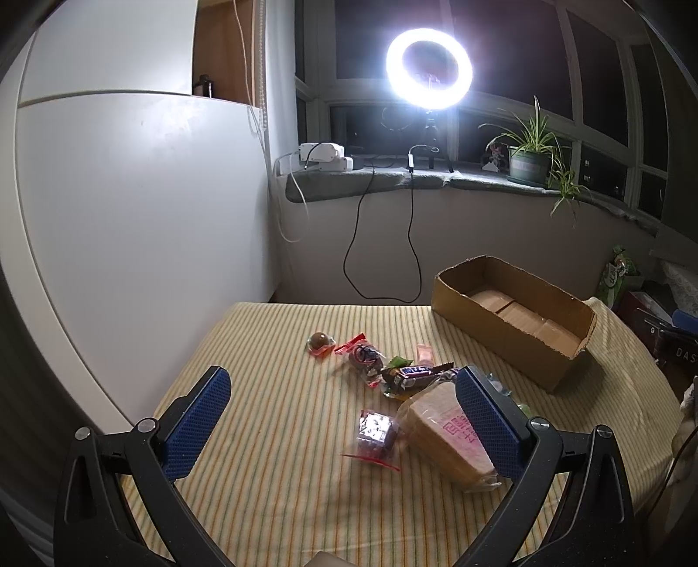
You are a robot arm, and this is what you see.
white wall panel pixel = (131, 218)
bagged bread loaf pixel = (445, 432)
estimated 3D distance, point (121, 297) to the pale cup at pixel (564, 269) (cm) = no pale cup in view
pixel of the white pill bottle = white pill bottle not visible
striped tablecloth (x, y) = (271, 436)
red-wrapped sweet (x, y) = (362, 356)
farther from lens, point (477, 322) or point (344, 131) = point (344, 131)
